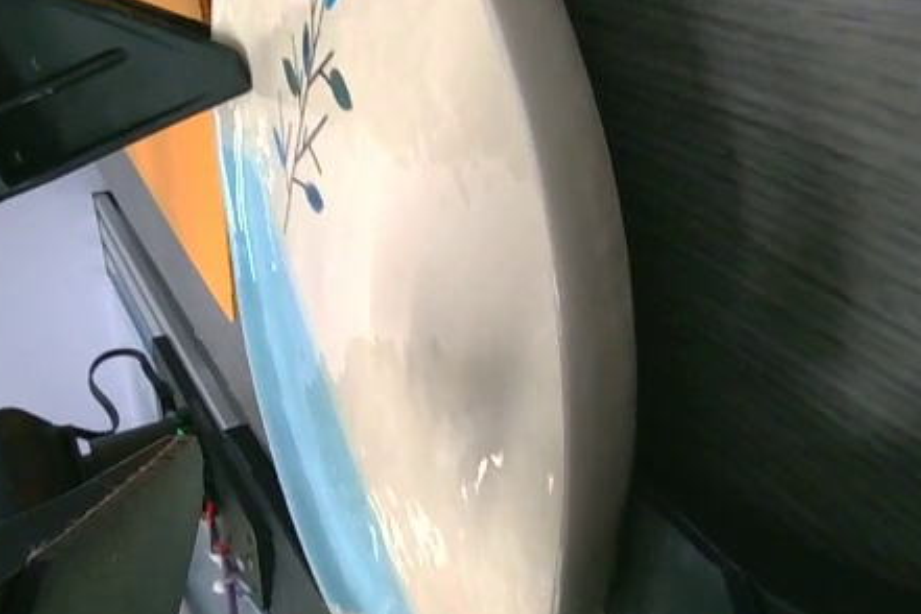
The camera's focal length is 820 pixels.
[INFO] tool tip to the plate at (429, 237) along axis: 0.043 m
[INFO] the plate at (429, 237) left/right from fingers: 0.007 m to the right
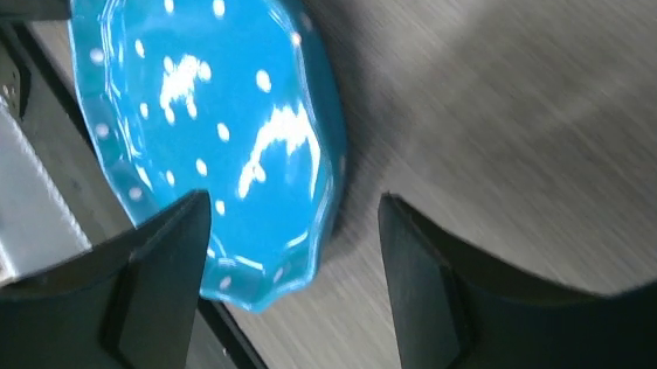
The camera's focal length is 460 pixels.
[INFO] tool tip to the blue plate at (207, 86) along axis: 0.076 m
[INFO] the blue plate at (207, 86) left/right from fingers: 0.041 m to the left
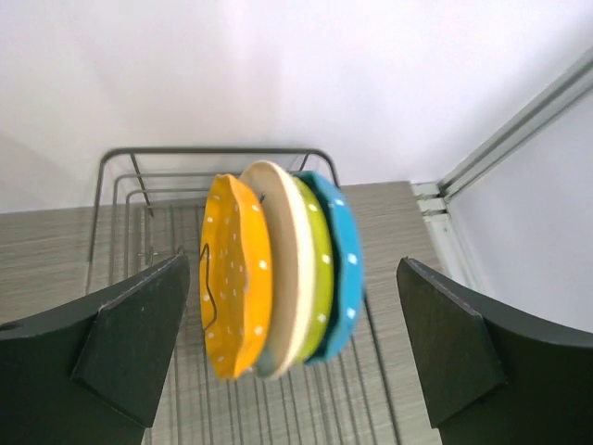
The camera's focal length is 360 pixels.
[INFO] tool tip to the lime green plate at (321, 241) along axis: 0.094 m
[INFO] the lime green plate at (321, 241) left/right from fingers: 0.022 m to the right
